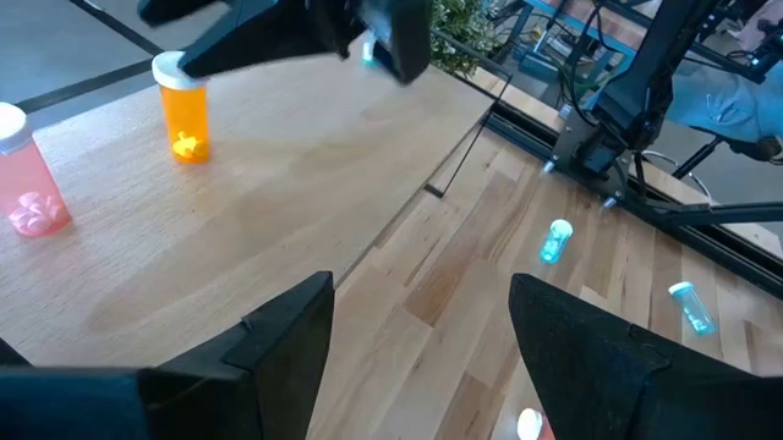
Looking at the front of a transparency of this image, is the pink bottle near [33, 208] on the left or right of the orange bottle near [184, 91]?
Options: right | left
left
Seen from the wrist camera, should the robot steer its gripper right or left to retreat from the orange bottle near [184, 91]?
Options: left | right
right
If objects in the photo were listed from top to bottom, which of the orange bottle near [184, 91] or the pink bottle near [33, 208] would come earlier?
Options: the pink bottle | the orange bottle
the orange bottle
